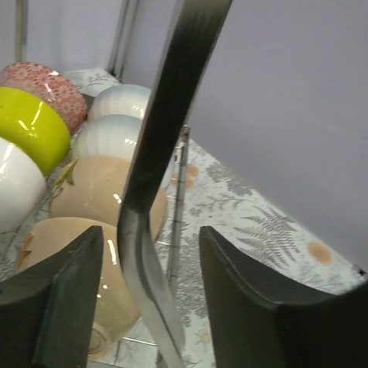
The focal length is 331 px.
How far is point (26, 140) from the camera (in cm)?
32.1
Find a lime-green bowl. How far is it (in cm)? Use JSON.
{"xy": [19, 123], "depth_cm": 32.0}
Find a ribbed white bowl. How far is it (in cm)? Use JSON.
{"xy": [110, 134], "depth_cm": 33.0}
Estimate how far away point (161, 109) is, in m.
0.07
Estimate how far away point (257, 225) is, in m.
0.51
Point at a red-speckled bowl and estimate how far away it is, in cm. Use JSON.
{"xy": [45, 85], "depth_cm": 36.9}
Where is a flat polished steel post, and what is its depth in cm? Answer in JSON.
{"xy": [168, 115], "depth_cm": 7.5}
